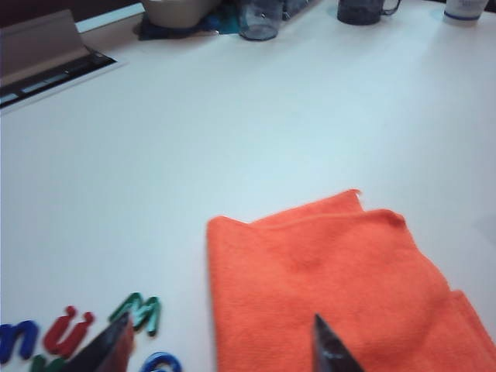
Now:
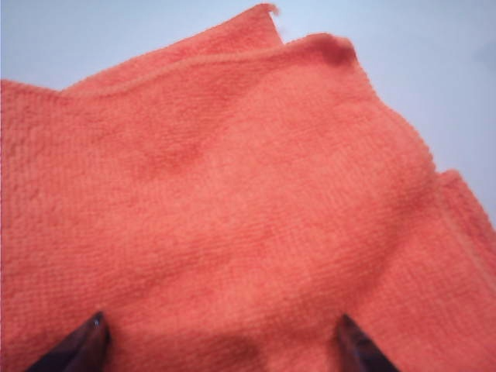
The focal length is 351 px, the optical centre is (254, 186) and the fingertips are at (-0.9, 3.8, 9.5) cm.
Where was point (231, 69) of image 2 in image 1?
[336, 222]
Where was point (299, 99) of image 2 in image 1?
[374, 242]
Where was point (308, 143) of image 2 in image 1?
[379, 267]
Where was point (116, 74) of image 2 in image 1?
[276, 218]
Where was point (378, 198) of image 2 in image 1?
[419, 299]
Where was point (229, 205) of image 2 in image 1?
[339, 293]
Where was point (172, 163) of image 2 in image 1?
[307, 266]
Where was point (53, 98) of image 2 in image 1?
[250, 229]
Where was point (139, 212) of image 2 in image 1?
[291, 290]
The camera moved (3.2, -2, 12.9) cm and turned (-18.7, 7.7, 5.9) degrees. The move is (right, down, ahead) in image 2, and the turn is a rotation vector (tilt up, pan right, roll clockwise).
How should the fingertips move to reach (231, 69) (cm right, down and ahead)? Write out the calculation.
Match in image 1: (336, 222)
Lens distortion: small
Corrected for the turn = (336, 222) rotated by (18.7, -7.7, -5.9) degrees = (286, 100)
Disparity in x = 286 - 231 = 55 px
Pixels from centre = 286 - 254 = 32 px
Depth = (focal length * move right - pixels from centre * move ahead) / disparity = (351 * 3.2 - 32 * 12.9) / 55 = (1123.2 - 412.8) / 55 = 710.4 / 55 = 12.9 cm
Right of the camera = (x - centre x) * depth / focal length = (231 - 254) * 12.9 / 351 = -0.8 cm
Down from the camera = (y - centre y) * depth / focal length = (69 - 186) * 12.9 / 351 = -4.3 cm
Offset = (right, down, depth) - fingertips = (-0.8, -4.3, 12.9) - (-0.9, 3.8, 9.5) = (0.1, -8.1, 3.4) cm
Would the fingertips close on that exact spot? no
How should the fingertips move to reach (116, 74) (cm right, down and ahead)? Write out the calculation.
Match in image 1: (276, 218)
Lens distortion: small
Corrected for the turn = (276, 218) rotated by (18.7, -7.7, -5.9) degrees = (226, 102)
Disparity in x = 226 - 116 = 110 px
Pixels from centre = 226 - 254 = -28 px
Depth = (focal length * move right - pixels from centre * move ahead) / disparity = (351 * 3.2 - (-28) * 12.9) / 110 = (1123.2 - (-361.2)) / 110 = 1484.4 / 110 = 13.5 cm
Right of the camera = (x - centre x) * depth / focal length = (116 - 254) * 13.5 / 351 = -5.3 cm
Down from the camera = (y - centre y) * depth / focal length = (74 - 186) * 13.5 / 351 = -4.3 cm
Offset = (right, down, depth) - fingertips = (-5.3, -4.3, 13.5) - (-0.9, 3.8, 9.5) = (-4.4, -8.1, 4.0) cm
Would the fingertips close on that exact spot? no
